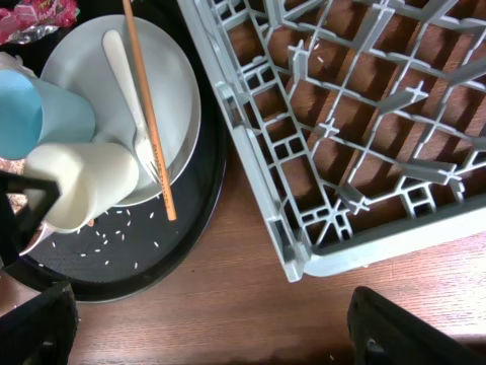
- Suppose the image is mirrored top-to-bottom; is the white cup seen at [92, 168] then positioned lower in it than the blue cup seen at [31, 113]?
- No
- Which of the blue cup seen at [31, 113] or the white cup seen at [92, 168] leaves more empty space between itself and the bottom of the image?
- The blue cup
